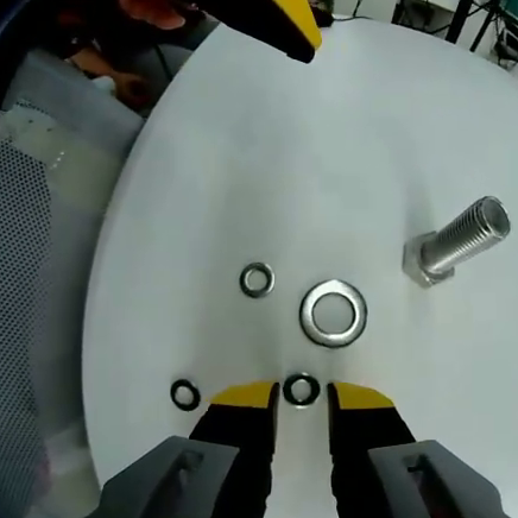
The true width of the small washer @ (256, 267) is 0.02 m.
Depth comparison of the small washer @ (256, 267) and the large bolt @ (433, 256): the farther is the small washer.
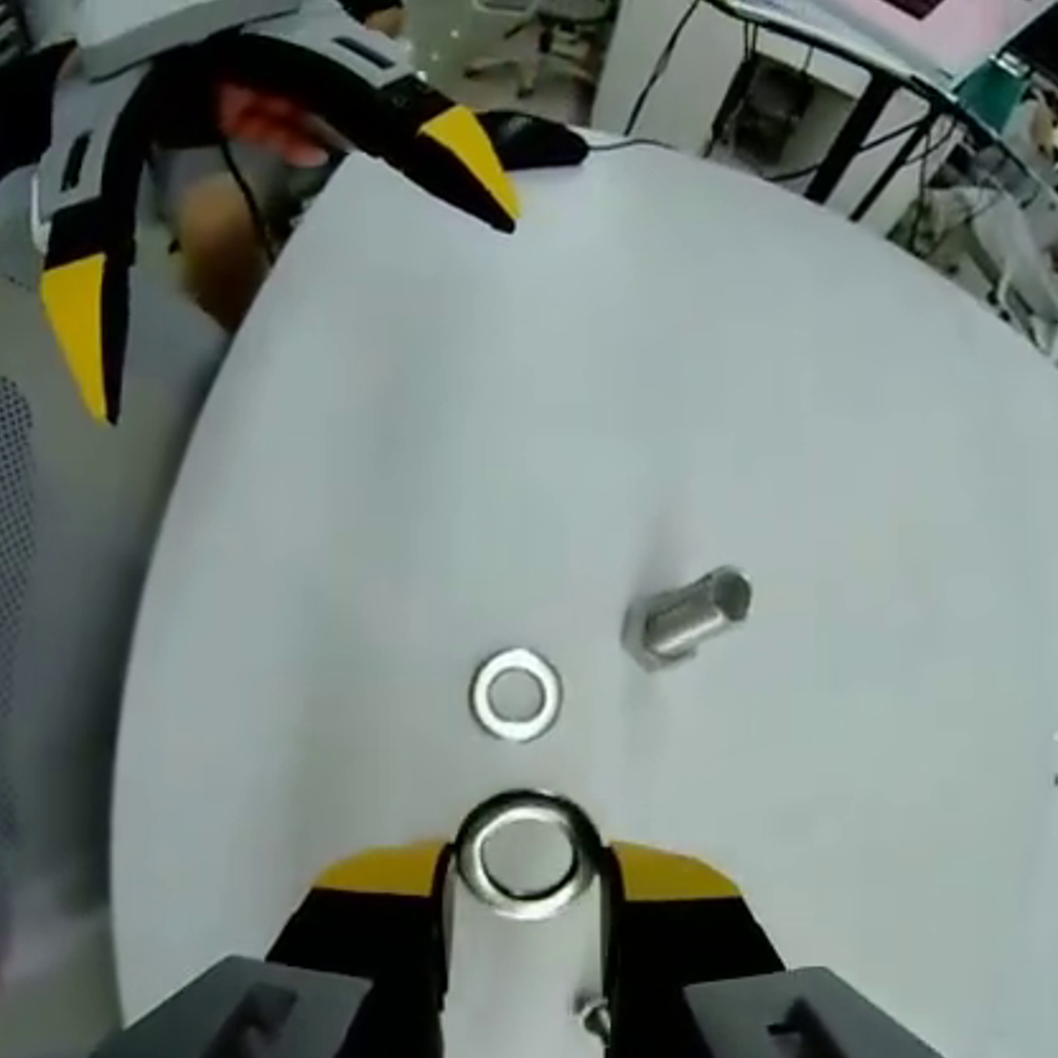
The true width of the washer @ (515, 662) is 0.03 m.
